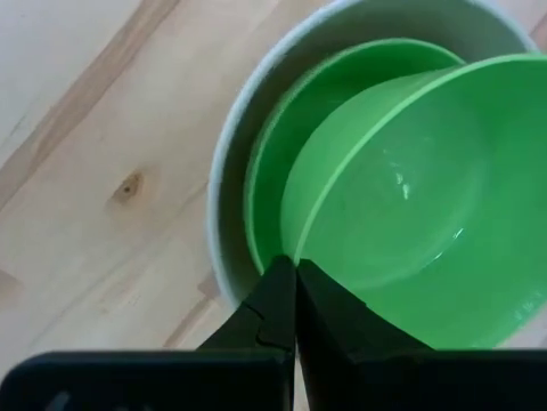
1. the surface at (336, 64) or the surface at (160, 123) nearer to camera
The surface at (336, 64).
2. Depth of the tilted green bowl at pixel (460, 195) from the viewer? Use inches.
6.4 in.
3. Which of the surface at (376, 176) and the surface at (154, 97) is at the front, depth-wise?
The surface at (376, 176).
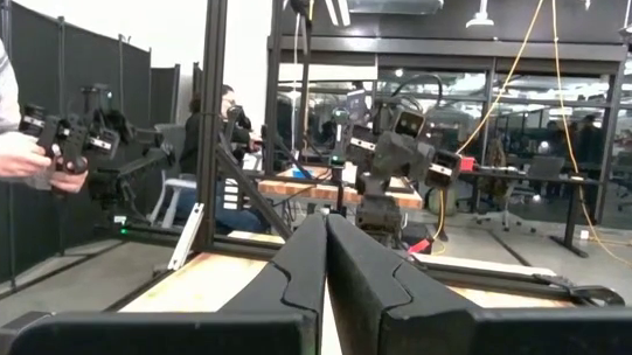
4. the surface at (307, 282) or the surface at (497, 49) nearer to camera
The surface at (307, 282).
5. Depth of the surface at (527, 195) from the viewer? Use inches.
174.6 in.
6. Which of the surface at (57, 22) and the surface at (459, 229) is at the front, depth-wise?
The surface at (57, 22).
